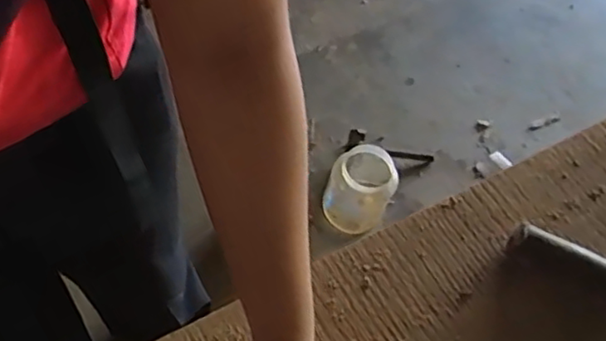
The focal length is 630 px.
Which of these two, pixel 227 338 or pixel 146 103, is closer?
pixel 146 103

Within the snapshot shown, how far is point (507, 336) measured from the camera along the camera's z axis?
23.51 inches

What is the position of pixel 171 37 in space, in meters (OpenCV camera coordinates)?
(-0.079, -0.078, 0.378)

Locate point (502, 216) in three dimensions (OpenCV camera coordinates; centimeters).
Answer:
(20.0, 4.8, 65.4)

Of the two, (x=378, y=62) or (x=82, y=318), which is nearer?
(x=82, y=318)

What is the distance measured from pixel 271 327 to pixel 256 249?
5.5cm

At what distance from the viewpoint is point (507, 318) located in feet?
1.990

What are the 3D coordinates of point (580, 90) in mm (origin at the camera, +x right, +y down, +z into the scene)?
(601, -169, 1447)

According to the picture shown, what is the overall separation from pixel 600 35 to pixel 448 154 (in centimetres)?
52.2

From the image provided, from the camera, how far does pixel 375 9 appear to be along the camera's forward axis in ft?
5.181

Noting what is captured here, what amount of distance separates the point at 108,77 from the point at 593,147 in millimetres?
516

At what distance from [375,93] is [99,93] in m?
1.080

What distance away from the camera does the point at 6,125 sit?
40.4cm

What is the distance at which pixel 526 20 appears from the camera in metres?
1.606

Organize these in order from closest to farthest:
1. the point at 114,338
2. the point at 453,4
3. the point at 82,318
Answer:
1. the point at 82,318
2. the point at 114,338
3. the point at 453,4

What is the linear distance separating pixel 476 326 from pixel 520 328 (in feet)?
0.138

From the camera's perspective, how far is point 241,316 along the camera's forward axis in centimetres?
58.1

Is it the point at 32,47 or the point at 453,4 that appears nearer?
the point at 32,47

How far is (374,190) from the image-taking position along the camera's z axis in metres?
1.262

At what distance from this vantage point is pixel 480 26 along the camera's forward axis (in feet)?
5.241

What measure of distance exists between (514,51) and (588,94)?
195 millimetres

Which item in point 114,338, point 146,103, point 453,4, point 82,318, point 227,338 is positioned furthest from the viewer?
point 453,4

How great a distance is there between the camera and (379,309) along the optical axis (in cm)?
59.9
